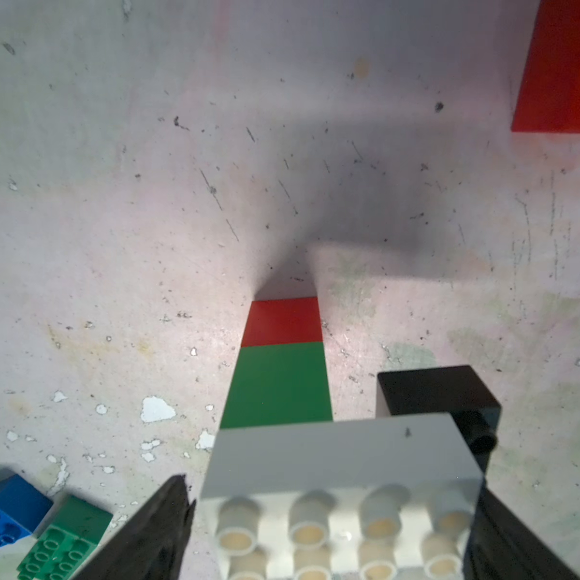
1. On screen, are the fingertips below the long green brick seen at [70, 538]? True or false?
False.
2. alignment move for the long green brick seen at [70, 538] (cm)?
To aim the arm at the long green brick seen at [70, 538], jog it 15.8 centimeters to the left and 13.5 centimeters down.
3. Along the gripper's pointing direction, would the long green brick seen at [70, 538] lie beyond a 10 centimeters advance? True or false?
false
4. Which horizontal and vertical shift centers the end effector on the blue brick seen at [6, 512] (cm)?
Aligning the claw with the blue brick seen at [6, 512] in the gripper frame takes 19.0 centimeters to the left and 11.1 centimeters down.
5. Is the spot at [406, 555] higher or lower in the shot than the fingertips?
The spot at [406, 555] is lower in the shot.
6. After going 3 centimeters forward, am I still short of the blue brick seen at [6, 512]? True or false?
true
